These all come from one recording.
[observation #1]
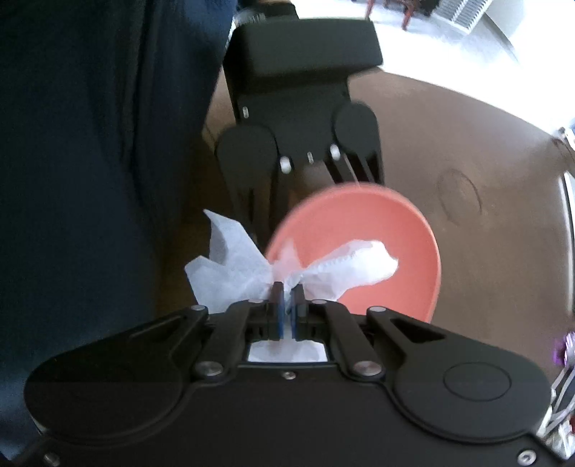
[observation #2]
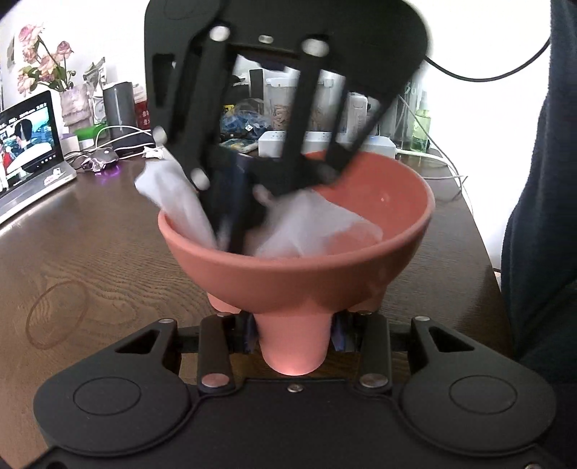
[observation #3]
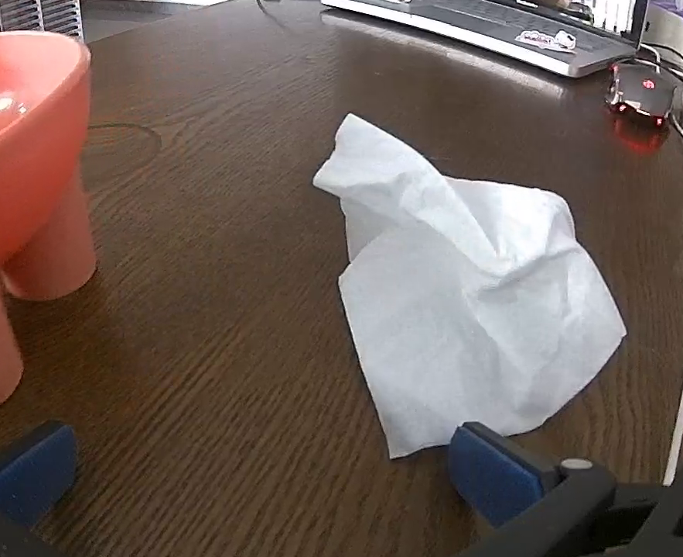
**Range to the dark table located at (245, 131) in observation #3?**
321 mm

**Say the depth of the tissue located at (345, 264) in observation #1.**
132 mm

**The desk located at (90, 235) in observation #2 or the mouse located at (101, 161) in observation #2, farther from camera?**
the mouse

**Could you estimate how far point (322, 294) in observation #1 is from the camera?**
134 mm

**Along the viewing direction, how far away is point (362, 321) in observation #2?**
96 mm

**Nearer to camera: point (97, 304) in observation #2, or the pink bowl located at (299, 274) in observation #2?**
the pink bowl located at (299, 274) in observation #2

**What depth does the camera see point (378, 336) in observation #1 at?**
75 mm

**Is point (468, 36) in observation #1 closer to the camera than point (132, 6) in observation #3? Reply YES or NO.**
YES

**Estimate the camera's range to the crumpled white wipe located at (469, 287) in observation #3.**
168 mm

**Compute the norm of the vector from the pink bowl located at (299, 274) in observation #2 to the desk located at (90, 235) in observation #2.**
286 mm

